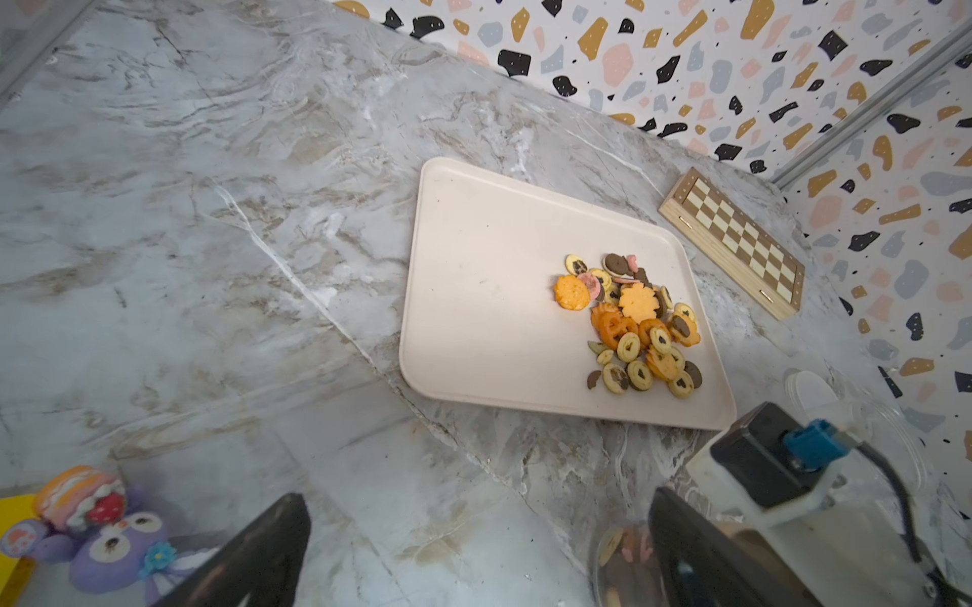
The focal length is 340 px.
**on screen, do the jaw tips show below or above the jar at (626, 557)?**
above

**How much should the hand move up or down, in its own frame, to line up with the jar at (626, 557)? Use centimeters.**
16.9 down

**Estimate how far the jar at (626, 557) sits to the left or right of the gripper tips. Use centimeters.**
10.6 to the right

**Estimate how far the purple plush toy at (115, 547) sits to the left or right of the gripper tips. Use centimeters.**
18.1 to the left

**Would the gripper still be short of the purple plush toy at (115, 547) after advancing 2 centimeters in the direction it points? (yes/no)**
yes

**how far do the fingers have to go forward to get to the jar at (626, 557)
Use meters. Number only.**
0.083

